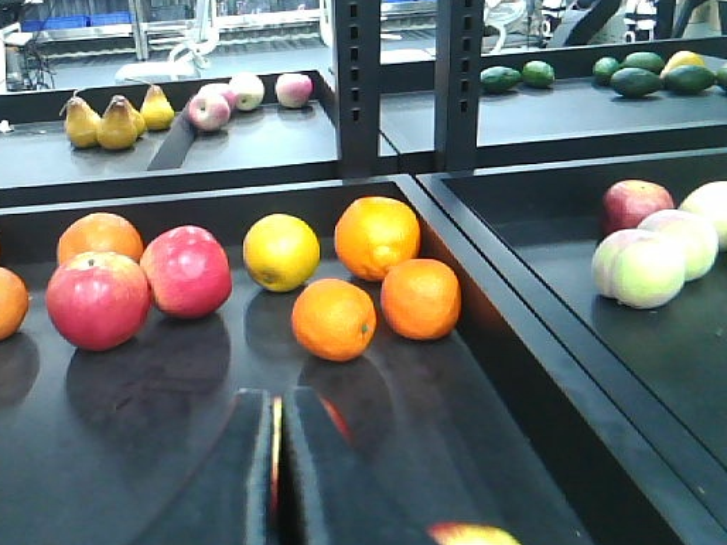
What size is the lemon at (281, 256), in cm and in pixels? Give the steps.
True size ≈ 8.4 cm
Opposite edges: (281, 214), (281, 292)
Apparent size = 292 − 214 = 78 px
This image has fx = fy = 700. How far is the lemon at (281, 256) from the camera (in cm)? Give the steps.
Distance = focal length × true size / apparent size = 700 × 8.4 / 78 = 75.4 cm
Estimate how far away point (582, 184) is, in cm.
89.4
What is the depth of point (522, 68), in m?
1.646
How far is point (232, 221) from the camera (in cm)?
89.7
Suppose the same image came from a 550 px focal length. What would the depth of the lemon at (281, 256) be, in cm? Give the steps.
Distance = focal length × true size / apparent size = 550 × 8.4 / 78 = 59.2 cm
